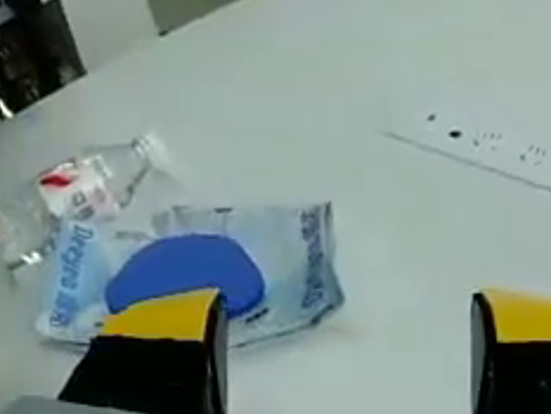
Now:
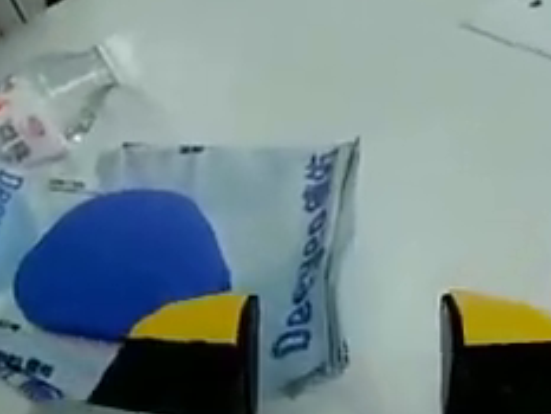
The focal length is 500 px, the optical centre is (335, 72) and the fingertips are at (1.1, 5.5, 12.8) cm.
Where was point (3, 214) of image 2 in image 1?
[82, 254]
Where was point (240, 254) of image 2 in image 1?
[268, 268]
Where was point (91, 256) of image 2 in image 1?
[166, 277]
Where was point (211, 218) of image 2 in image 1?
[248, 251]
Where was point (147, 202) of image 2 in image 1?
[197, 242]
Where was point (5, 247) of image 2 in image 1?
[89, 277]
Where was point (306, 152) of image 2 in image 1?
[296, 208]
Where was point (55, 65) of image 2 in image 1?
[107, 152]
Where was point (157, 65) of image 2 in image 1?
[170, 154]
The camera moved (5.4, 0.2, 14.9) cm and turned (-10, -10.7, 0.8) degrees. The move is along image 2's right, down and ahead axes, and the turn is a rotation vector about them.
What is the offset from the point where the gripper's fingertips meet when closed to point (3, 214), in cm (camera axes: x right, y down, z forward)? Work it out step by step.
In image 1: (82, 254)
Lens distortion: too large to triangulate
Estimated depth: about 21.4 cm
Right of the camera: about -17.6 cm
Down from the camera: about 7.5 cm
Offset = (right, down, depth) - fingertips = (-17.6, 7.5, 21.4) - (1.1, 5.5, 12.8) = (-18.7, 2.0, 8.6) cm
Between the fingers? no
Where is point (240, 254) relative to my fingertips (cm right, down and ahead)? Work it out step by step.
In image 1: (268, 268)
Lens distortion: large, but it has little effect on this depth
Corrected for the turn = (268, 268) rotated by (10, 10.7, -0.8) degrees = (365, 172)
Shift in x = 365 - 240 = 125 px
Pixels from centre = 365 - 335 = 30 px
Depth = (focal length * move right - pixels from centre * move ahead) / shift = (500 * 5.4 - 30 * 14.9) / 125 = (2700 - 447) / 125 = 2253 / 125 = 18.0 cm
Right of the camera: about -3.7 cm
Down from the camera: about 7.0 cm
Offset = (right, down, depth) - fingertips = (-3.7, 7.0, 18.0) - (1.1, 5.5, 12.8) = (-4.8, 1.5, 5.2) cm
Between the fingers? no
